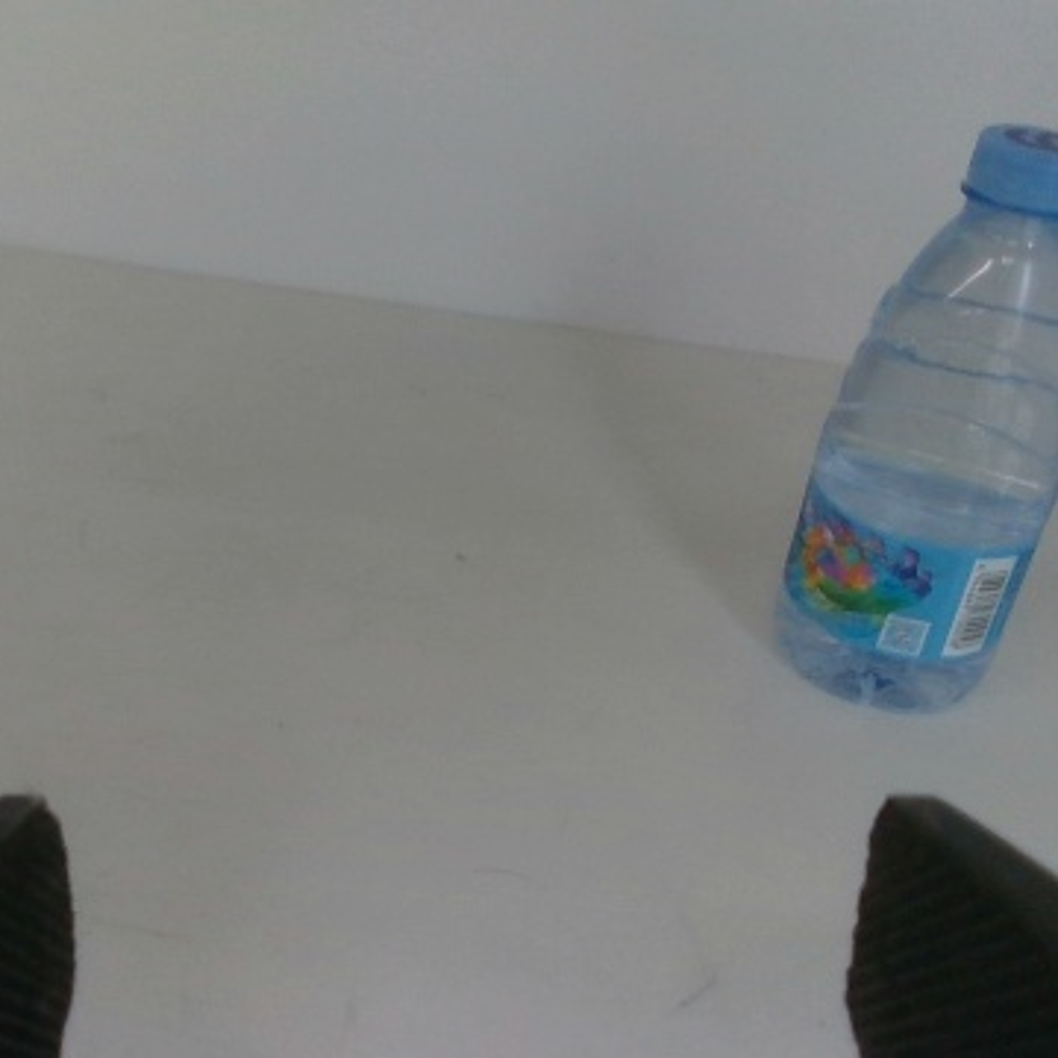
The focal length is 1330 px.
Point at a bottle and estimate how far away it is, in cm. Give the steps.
Pixel: (936, 483)
Endpoints: (861, 700), (1050, 131)
Apparent span = √((1050 − 861)² + (700 − 131)²) = 600 px
Actual span ≈ 16.6 cm
Depth = focal length × actual span ÷ apparent span = 1330 × 16.6 ÷ 600 = 36.8 cm
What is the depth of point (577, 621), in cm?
43.2
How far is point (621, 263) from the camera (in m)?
0.619
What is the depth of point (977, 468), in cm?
35.8
